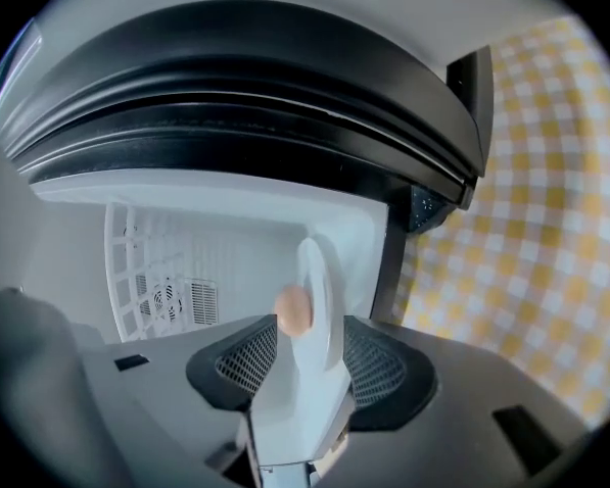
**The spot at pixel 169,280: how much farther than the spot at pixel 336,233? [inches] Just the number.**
2.2

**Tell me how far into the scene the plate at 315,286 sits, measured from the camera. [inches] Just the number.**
5.9

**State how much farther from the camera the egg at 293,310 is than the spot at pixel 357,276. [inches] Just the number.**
2.0

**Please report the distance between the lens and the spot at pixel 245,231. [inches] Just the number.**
10.7

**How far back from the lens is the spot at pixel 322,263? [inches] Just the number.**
5.1

